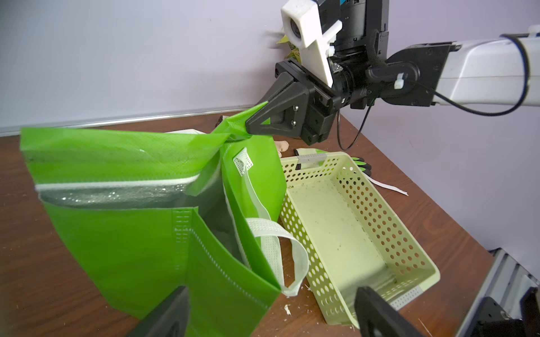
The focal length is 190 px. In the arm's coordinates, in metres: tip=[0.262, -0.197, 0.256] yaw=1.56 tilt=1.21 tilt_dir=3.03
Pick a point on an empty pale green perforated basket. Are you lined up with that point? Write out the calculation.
Empty pale green perforated basket: at (345, 227)
Going straight down, the gripper lands at: (269, 289)
Offset right in the image ≈ 0.239 m
Offset up in the image ≈ 0.188 m
Image right, in the arm's axes = (cos(yaw), sin(yaw)) = (cos(1.56), sin(1.56)) = (0.011, 1.000)
Image up, in the arm's axes = (-sin(yaw), cos(yaw)) = (-1.000, 0.011)
Move = offset right × image right + offset up × image up = 0.239 × (0.011, 1.000) + 0.188 × (-1.000, 0.011) = (-0.185, 0.241) m
New position = tip + move = (0.262, -0.197) + (-0.185, 0.241) = (0.077, 0.044) m
Length of the move = √((-0.185)² + 0.241²) = 0.304 m
Lined up (within 0.02 m)? 0.304 ≥ 0.02, so no
